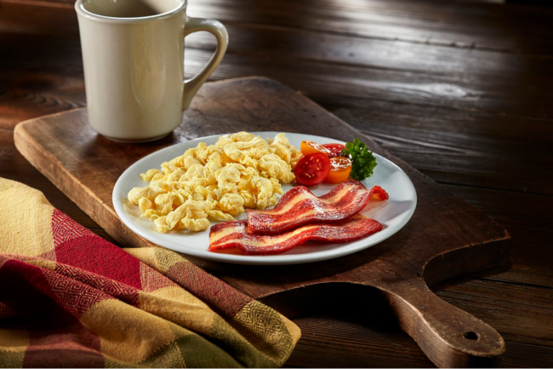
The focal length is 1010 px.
- I want to know how far the cooked tomato half at 312,169 is from point 441,211. Round it.
- I get 10 centimetres.
- Would you say the breakfast plate with food at 264,198 sits under 30 centimetres away from the camera?
- no
- the depth at the cooked tomato half at 312,169? Round it.
- I'd estimate 75 centimetres.
- camera to the parsley sprig at 360,159 distance pls
Round it.
- It's 75 centimetres away.
- Check: the white ceramic plate at 297,255 nearer than 35 centimetres to camera?
- no
- I need the actual distance from the white ceramic plate at 297,255 to the scrambled eggs at 216,181, not the on-screen one. Round it.
- ~10 centimetres
